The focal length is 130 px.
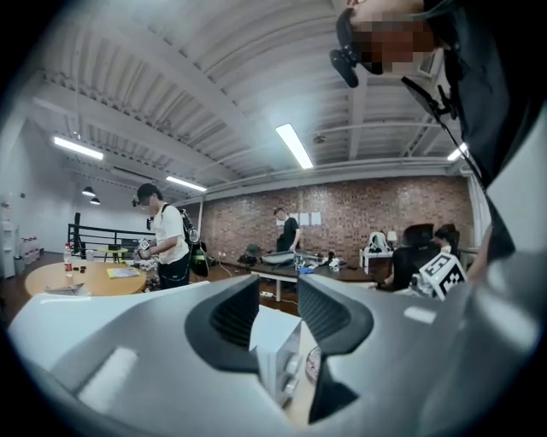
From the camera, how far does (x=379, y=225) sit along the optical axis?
7.565 ft

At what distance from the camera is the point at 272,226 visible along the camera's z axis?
3.287 m

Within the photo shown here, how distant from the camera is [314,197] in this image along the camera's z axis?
2.955 m

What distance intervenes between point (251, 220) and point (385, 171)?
3.583 meters

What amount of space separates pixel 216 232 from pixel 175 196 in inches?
86.77

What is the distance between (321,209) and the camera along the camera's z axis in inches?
112.49

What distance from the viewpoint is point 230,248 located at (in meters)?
3.746

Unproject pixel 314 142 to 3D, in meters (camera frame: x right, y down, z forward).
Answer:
(0.565, -1.017, 1.650)

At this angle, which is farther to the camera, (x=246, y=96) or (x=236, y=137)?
(x=236, y=137)

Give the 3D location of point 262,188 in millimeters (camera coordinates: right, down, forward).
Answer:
(-317, -722, 3577)

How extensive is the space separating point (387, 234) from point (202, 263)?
130.51 inches

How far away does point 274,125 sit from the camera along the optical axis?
6.254 feet

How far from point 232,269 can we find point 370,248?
3315mm

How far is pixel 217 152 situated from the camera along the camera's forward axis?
2617mm

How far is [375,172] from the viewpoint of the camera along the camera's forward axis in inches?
95.53

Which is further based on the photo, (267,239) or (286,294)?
(267,239)

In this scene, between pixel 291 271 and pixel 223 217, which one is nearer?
pixel 291 271

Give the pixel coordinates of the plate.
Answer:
[313, 364]
